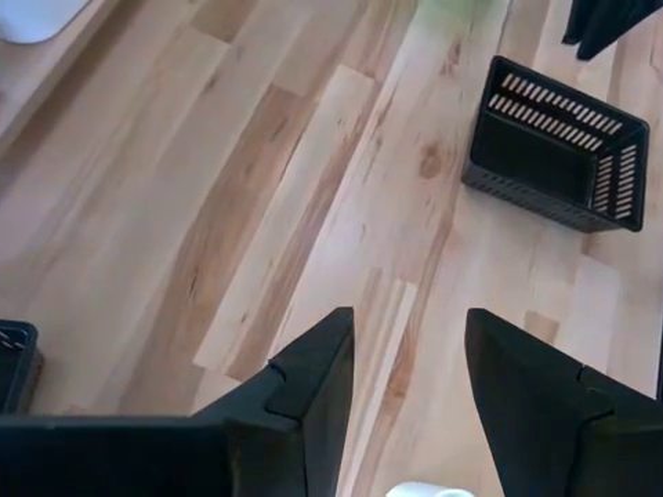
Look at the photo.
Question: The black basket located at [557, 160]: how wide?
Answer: 109 millimeters.

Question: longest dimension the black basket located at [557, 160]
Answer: 154 millimeters.

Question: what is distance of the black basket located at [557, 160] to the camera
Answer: 426 millimeters.

